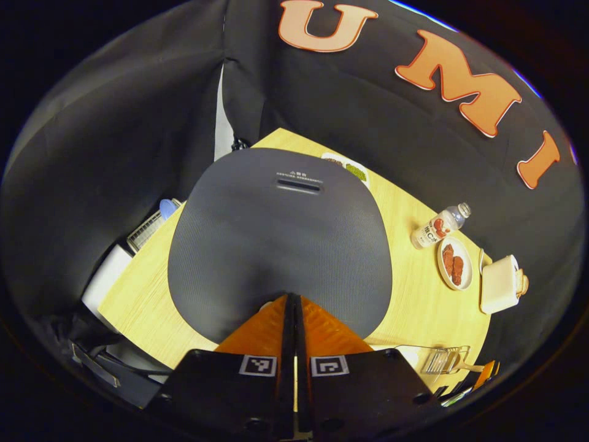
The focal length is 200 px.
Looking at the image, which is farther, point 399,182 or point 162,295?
point 399,182

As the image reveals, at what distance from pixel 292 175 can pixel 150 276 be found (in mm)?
338

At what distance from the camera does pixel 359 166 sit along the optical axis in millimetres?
617

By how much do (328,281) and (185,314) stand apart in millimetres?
123

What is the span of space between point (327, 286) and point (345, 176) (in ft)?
0.48

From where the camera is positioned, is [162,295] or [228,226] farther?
[162,295]

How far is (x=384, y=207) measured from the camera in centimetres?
52.5

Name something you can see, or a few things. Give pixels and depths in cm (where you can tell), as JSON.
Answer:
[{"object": "rice cooker", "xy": [277, 239], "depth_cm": 16.8}, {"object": "white roll", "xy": [105, 279]}]

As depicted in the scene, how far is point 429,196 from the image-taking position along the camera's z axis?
23.31 inches

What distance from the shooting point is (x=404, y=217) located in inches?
20.48

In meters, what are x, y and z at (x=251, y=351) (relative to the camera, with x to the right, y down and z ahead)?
(-0.019, 0.066, 0.067)

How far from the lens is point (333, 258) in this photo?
16.9 centimetres

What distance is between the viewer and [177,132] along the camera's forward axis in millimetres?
644

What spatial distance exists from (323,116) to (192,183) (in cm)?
87.6

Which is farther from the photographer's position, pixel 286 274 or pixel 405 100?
pixel 405 100

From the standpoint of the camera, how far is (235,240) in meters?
0.16

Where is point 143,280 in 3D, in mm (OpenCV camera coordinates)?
(-292, 129, 280)

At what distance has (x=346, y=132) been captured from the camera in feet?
1.97
